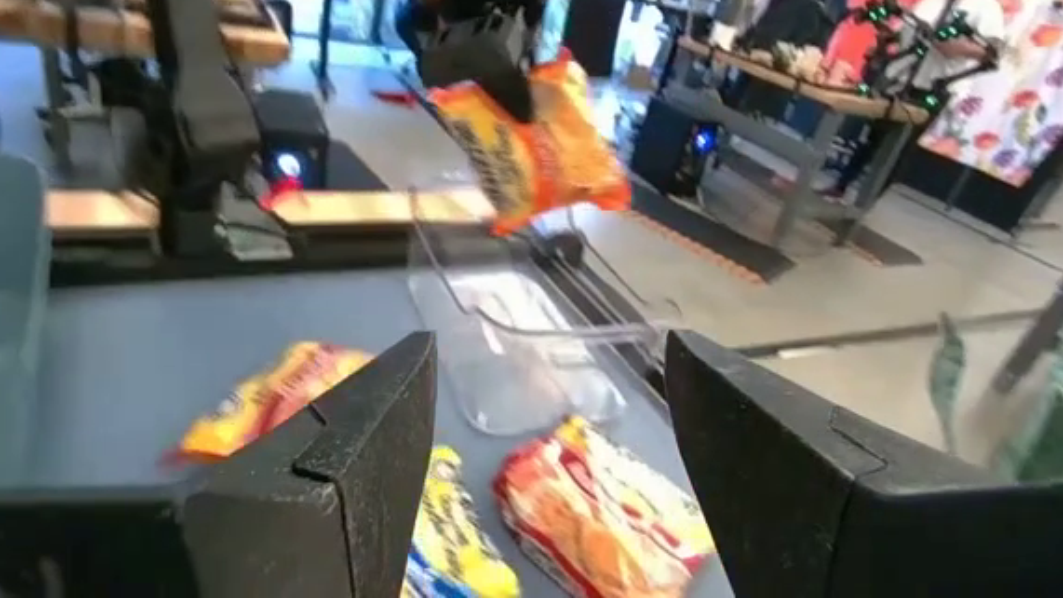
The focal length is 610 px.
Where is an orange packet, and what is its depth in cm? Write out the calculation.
Location: (282, 390)
Opposite edges: (181, 457), (340, 347)
Apparent size = sqrt((340 - 181)^2 + (457 - 347)^2) = 193 px
Real size: about 11.5 cm
Depth = focal length * real size / apparent size = 610 * 11.5 / 193 = 36.3 cm
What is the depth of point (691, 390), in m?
0.094
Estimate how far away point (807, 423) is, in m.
0.070
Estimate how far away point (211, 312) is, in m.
0.510
